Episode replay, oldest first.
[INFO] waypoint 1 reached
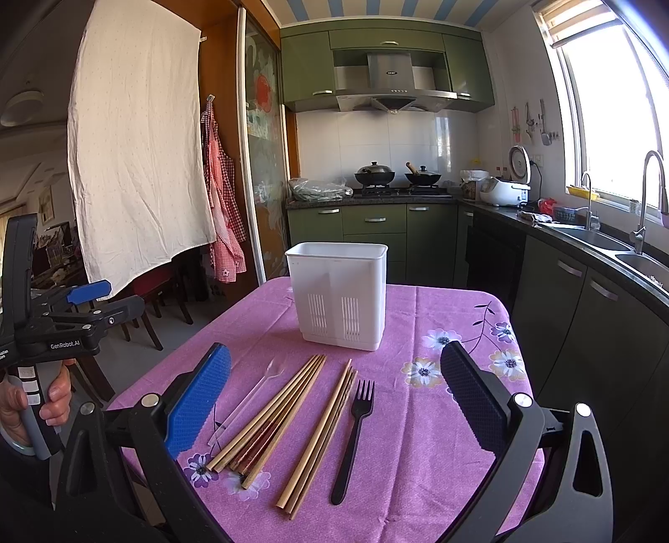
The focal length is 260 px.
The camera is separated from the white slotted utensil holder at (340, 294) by 14.5 inches.
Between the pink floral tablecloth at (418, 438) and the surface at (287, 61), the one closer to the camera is the pink floral tablecloth at (418, 438).
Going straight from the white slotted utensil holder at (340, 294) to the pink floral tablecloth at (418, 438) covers 8.7 inches.
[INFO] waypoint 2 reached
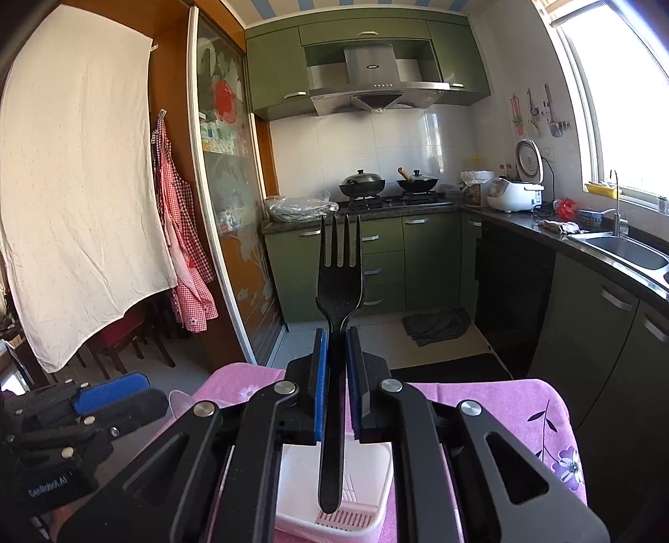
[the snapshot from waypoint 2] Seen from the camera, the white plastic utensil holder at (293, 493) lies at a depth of 8.1 inches.
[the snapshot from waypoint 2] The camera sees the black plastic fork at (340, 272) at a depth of 5.6 inches.
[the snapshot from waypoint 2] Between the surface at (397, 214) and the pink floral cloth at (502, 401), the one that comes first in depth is the pink floral cloth at (502, 401).
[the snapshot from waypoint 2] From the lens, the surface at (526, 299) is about 33.3 inches away.
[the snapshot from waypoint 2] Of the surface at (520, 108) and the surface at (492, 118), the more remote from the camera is the surface at (492, 118).
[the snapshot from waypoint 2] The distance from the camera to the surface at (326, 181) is 77.6 inches.
